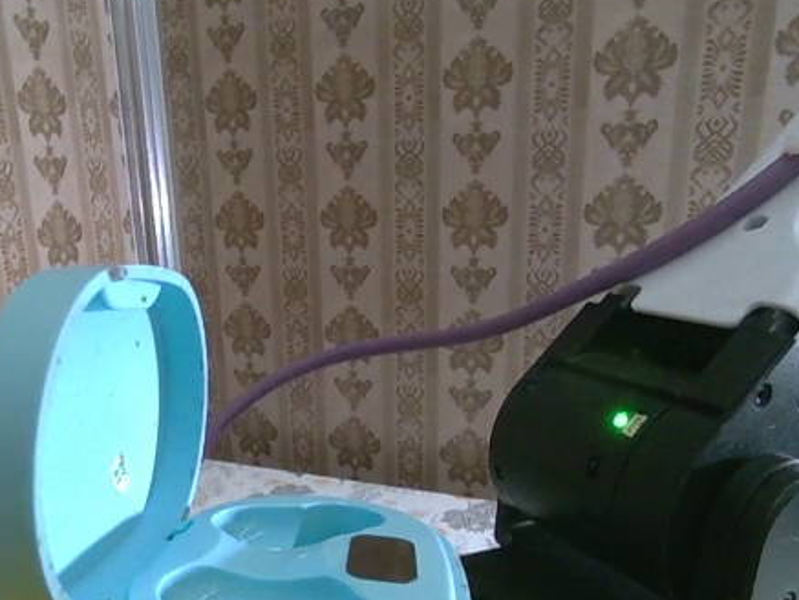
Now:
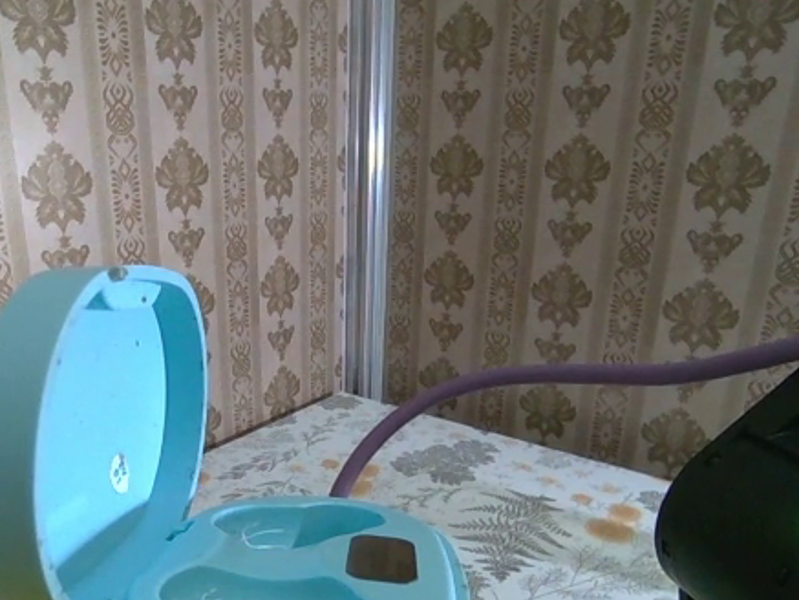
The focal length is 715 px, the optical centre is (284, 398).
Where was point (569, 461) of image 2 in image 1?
[379, 492]
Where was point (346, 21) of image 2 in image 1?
[115, 87]
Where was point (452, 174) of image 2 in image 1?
[237, 229]
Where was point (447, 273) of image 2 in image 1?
[244, 324]
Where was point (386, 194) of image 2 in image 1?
[177, 252]
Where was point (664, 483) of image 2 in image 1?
[464, 500]
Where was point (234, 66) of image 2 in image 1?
[0, 136]
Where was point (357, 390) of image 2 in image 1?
hidden
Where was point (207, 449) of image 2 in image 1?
hidden
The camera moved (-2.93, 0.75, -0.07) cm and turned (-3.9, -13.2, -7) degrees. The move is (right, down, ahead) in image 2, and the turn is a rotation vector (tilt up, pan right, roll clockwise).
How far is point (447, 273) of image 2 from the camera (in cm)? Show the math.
Match in image 1: (244, 324)
Lens distortion: small
Without the rotation = (244, 324) rotated by (3.9, 13.2, 7) degrees = (423, 279)
Shift in x = 423 − 447 = -24 px
Pixels from centre = 423 − 284 = 139 px
Depth = (focal length × move right − pixels from centre × move ahead) ÷ shift = (715 × (-2.93) − 139 × (-0.07)) ÷ (-24) = (-2094.95 − (-9.73)) ÷ (-24) = -2085.22 ÷ (-24) = 86.9 cm
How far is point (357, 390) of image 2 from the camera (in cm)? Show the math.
Match in image 1: hidden, so can't triangulate
Estimated depth ≈ 99.1 cm
